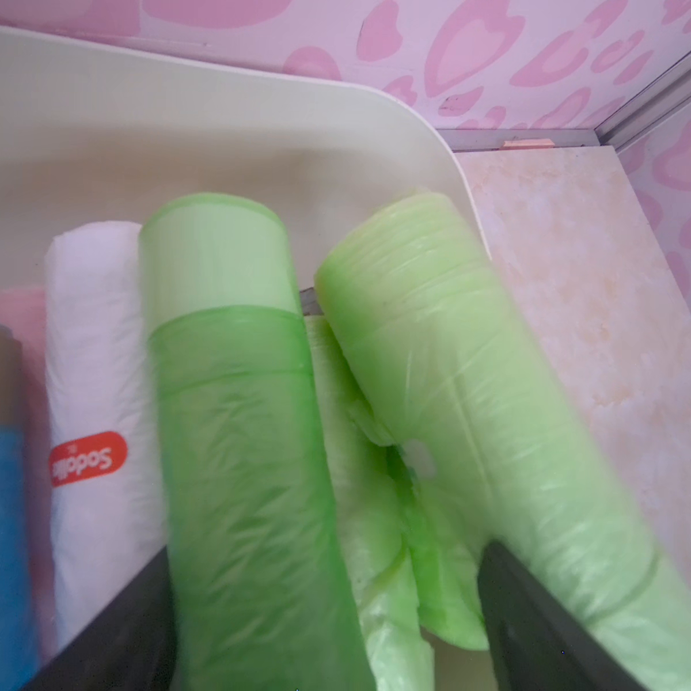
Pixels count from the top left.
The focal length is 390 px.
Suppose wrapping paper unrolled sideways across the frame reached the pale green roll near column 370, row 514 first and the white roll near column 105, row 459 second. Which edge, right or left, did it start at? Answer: right
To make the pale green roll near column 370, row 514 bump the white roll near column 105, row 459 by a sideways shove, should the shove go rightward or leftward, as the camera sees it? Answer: leftward
